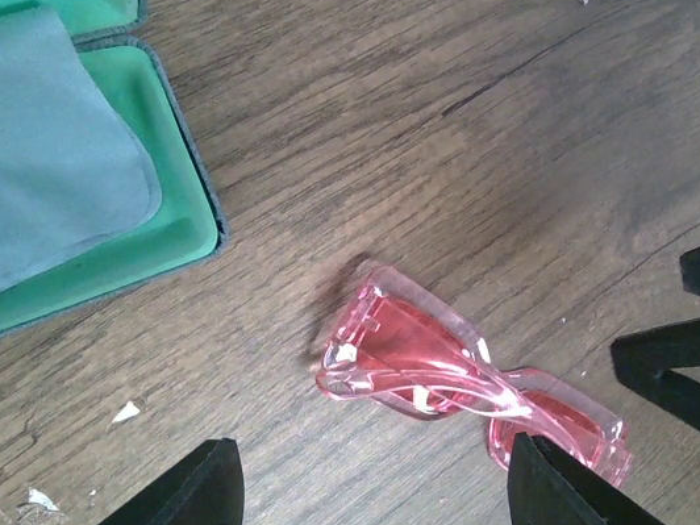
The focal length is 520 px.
Prompt: Let me know whether the spot at 229,482 is farther from the camera than 20 centimeters. Reply YES or NO.
Response: NO

Prompt: Find the depth of the spot at 445,520. Report lengths in centimeters. Leave out the unit.
Response: 20.8

Prompt: Between the spot at 617,346 and the spot at 613,234, which is nearer the lens?
Response: spot at 617,346

Prompt: Find the depth of the spot at 425,205. Report lengths in centimeters. Leave out the unit.
Response: 19.6

